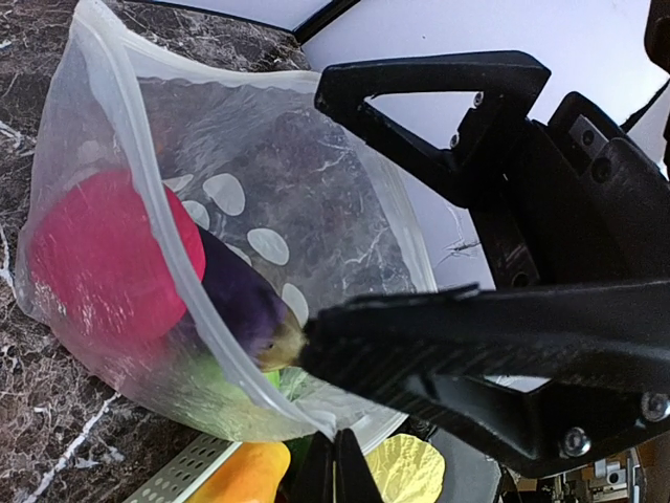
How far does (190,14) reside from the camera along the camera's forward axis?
0.46m

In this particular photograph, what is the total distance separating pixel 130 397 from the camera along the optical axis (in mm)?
253

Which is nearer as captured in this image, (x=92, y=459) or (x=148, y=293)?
(x=148, y=293)

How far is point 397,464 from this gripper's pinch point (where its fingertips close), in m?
0.23

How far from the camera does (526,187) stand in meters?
0.11

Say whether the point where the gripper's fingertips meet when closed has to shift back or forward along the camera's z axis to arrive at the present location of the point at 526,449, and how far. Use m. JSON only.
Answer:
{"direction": "back", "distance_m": 0.029}

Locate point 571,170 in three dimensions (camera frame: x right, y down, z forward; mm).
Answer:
(75, -25, 91)

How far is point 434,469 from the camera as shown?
0.28 m

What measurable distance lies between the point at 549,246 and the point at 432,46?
2.242ft

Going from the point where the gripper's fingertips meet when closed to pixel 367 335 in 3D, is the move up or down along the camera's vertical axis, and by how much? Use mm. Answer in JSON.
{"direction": "up", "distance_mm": 44}

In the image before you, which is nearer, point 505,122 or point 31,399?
point 505,122

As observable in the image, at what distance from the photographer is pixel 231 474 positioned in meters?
0.21

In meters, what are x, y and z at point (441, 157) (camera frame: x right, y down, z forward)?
(0.044, -0.036, 0.128)

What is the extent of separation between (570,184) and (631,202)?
0.03 metres

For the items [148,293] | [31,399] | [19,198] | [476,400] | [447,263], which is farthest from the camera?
[447,263]

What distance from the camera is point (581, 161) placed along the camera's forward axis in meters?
0.09

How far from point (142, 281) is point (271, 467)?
204 mm

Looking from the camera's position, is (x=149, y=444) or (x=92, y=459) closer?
(x=92, y=459)

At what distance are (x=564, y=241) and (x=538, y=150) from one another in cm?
3.6

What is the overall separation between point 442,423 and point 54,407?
290 mm

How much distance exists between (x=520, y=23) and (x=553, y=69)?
0.11 metres

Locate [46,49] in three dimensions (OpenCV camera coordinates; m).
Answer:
(-0.306, -0.223, 0.266)

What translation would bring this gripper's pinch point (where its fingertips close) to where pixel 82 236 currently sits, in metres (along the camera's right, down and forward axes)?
(-0.088, -0.060, 0.013)

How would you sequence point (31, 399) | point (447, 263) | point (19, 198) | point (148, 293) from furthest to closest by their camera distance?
1. point (447, 263)
2. point (19, 198)
3. point (31, 399)
4. point (148, 293)

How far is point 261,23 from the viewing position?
620 mm

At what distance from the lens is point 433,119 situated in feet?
2.20

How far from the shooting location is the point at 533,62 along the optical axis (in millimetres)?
96
